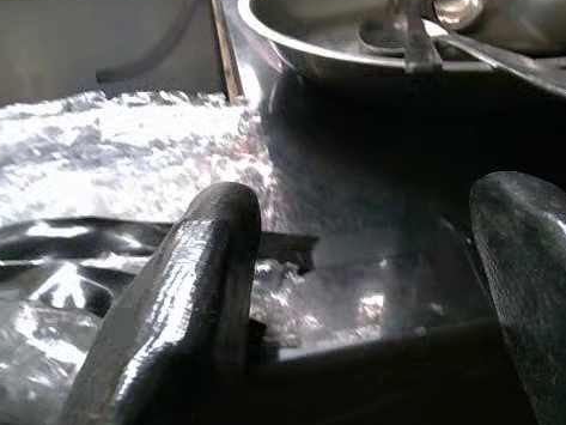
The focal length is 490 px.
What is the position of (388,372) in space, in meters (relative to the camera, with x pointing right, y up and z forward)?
(0.022, -0.033, 0.100)

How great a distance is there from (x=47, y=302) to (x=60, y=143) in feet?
0.190

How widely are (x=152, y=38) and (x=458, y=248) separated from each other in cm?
47.5

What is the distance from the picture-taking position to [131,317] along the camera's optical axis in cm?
6.2

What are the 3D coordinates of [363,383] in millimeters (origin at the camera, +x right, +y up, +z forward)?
(16, -35, 99)

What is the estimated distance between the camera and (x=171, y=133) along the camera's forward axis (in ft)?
0.479

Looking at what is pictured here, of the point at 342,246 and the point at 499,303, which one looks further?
the point at 342,246

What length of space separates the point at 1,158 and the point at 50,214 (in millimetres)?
33

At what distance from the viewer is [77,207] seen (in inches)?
4.84

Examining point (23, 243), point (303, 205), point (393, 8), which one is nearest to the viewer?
point (23, 243)

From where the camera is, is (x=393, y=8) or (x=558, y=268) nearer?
(x=558, y=268)

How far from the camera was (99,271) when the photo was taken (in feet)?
0.339

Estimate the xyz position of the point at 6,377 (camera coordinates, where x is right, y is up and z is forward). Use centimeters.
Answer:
(-5.4, -3.2, 9.5)

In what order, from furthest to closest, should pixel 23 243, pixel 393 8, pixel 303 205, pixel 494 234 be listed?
pixel 393 8
pixel 303 205
pixel 23 243
pixel 494 234

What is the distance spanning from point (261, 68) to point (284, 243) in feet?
0.427

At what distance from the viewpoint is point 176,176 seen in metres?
0.132

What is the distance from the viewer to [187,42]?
20.30 inches

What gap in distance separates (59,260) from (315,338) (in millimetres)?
59

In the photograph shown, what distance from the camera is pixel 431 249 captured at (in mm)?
119

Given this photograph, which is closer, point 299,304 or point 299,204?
point 299,304

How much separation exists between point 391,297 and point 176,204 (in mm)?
58

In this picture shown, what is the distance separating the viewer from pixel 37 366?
95 mm

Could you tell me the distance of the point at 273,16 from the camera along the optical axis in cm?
22.6
